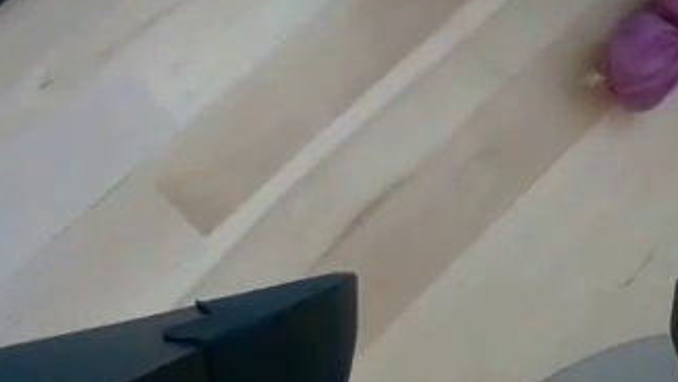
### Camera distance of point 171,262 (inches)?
13.4 inches

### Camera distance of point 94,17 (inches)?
13.7 inches

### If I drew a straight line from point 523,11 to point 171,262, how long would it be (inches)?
8.7 inches

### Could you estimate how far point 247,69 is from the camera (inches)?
13.7 inches

